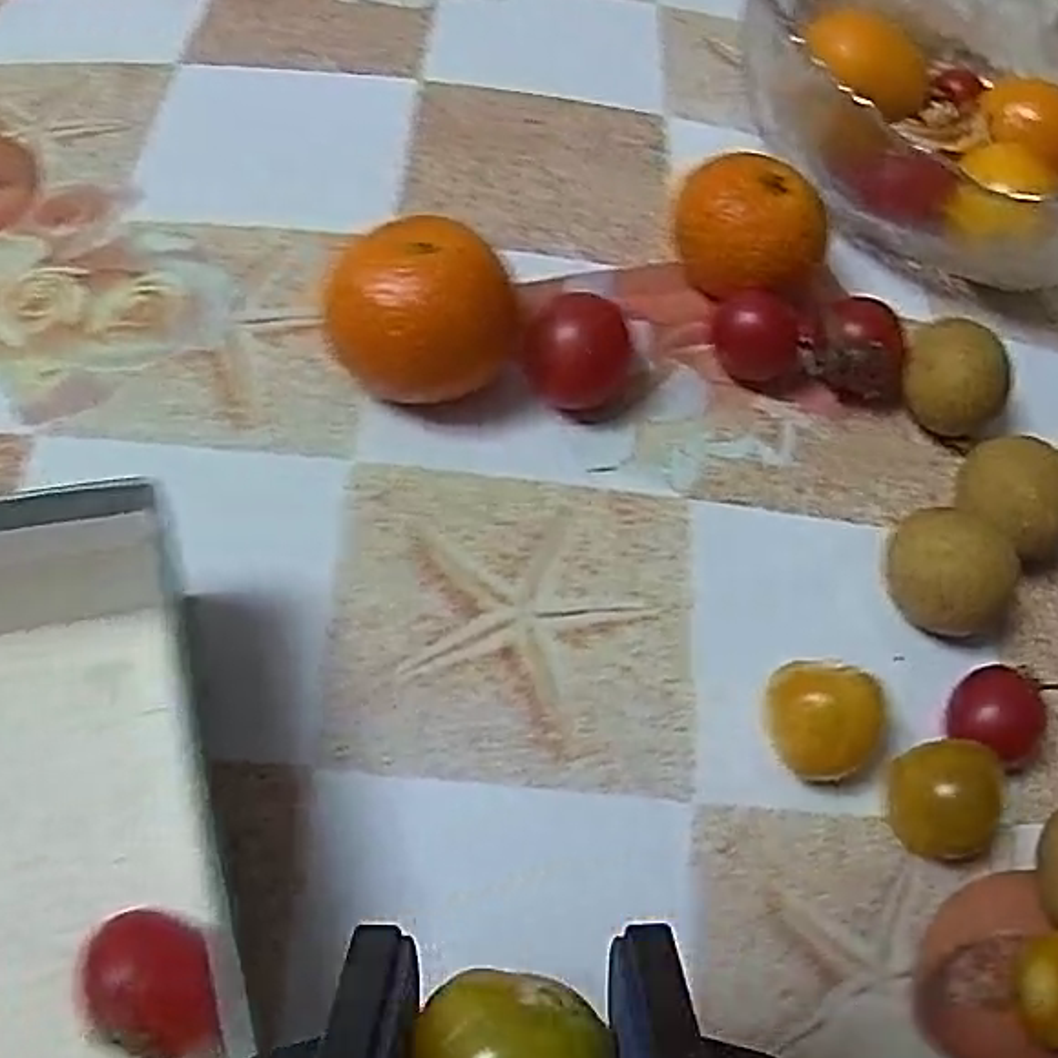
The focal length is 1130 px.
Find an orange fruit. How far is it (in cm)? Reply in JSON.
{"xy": [416, 300], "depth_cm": 19.9}
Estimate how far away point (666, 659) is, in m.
0.207
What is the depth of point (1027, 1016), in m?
0.178
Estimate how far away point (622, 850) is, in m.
0.189
